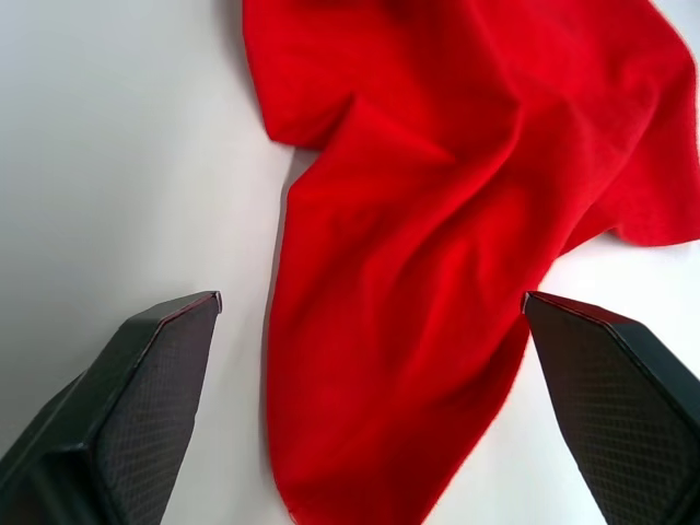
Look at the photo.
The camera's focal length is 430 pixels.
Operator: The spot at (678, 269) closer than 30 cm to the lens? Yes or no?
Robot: yes
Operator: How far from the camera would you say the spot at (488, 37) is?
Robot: around 14.3 cm
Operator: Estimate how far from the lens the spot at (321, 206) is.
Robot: around 13.1 cm
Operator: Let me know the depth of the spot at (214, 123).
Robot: around 12.9 cm
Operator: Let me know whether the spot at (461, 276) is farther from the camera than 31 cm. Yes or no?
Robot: no
